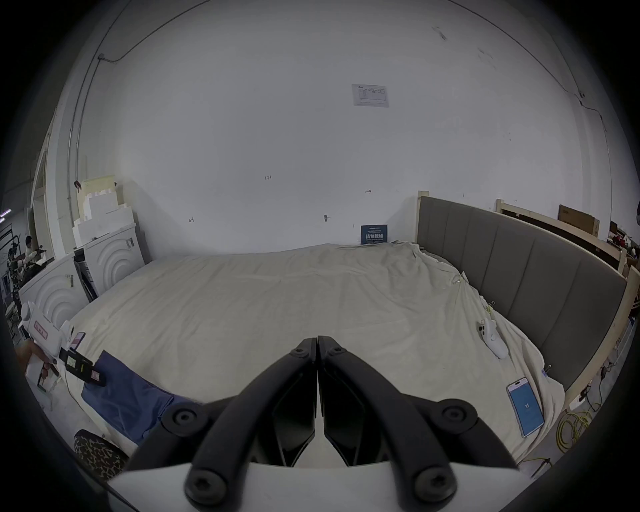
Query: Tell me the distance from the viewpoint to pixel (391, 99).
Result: The distance from the camera to pixel (391, 99) is 865 mm.
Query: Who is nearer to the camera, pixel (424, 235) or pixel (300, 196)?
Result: Out of pixel (424, 235) and pixel (300, 196), closest to the camera is pixel (424, 235).
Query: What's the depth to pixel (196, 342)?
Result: Seen from the camera, pixel (196, 342) lies at a depth of 447 mm.
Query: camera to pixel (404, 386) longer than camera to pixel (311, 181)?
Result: no
